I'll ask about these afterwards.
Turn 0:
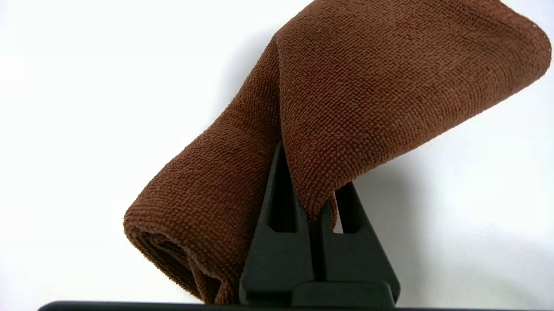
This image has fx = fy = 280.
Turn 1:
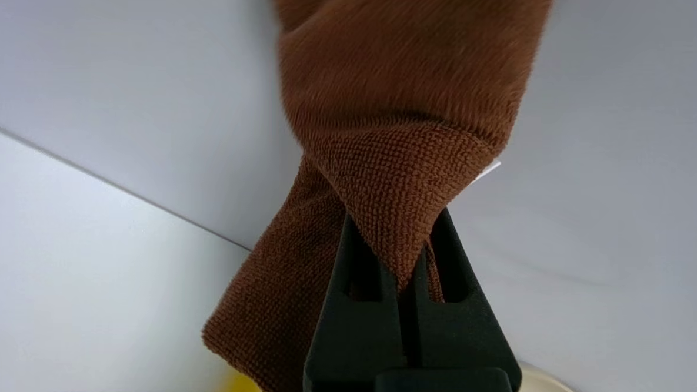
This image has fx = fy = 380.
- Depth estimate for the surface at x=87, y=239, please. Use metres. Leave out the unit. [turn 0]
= 0.147
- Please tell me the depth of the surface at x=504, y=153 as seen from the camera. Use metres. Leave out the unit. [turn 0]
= 0.159
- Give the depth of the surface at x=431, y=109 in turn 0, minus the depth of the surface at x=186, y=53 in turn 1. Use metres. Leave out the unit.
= -0.228
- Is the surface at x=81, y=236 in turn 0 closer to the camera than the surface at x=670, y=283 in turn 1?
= Yes
